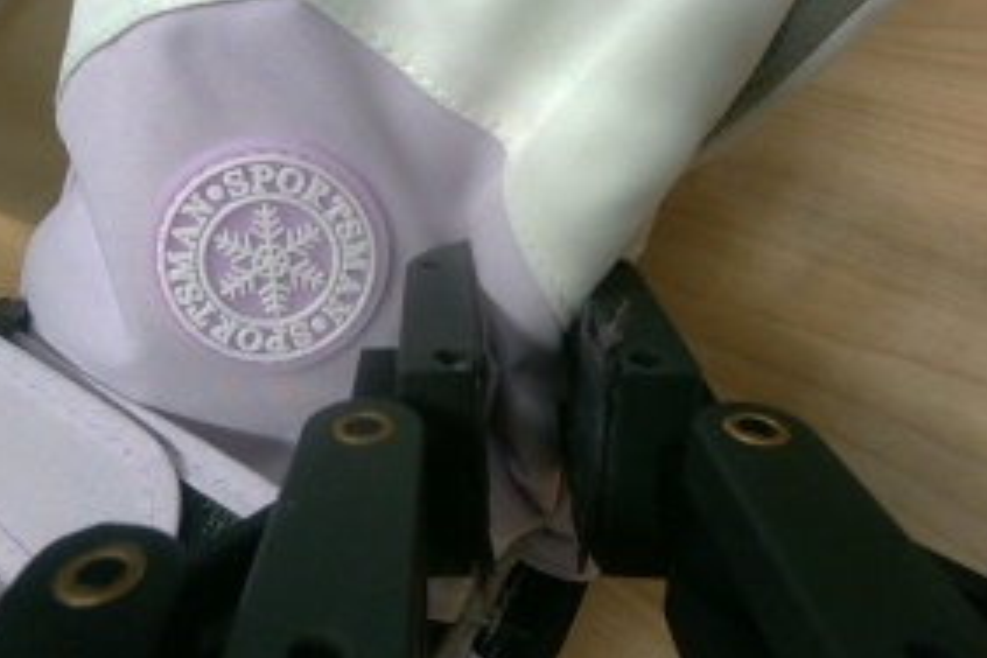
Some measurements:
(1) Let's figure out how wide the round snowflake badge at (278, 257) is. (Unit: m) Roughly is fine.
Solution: 0.03 m
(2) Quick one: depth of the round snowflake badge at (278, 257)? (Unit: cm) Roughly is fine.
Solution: 9 cm
